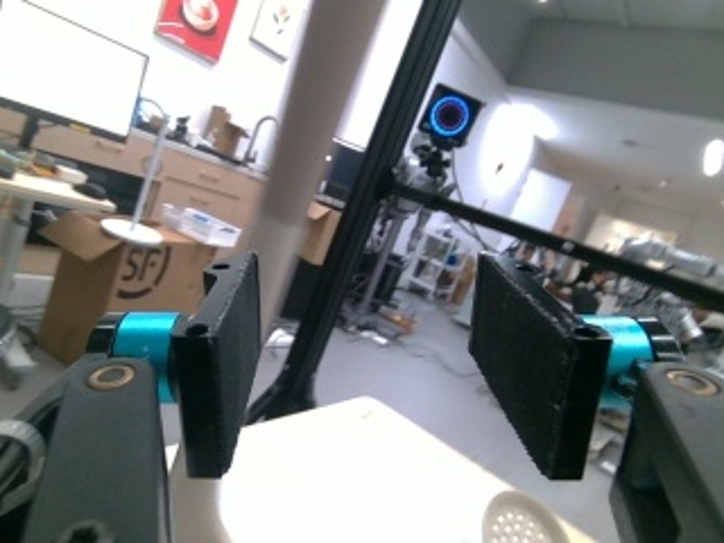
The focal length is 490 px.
distance camera pixel (621, 304) -> Approximately 3.19 m
Give the depth of pixel (157, 245) relative to the camera. -> Approximately 1.65 m
Where along the depth axis is pixel (281, 46), counting from the camera? -> Approximately 3.39 m
pixel (618, 152) further than 10 m from cam -> No
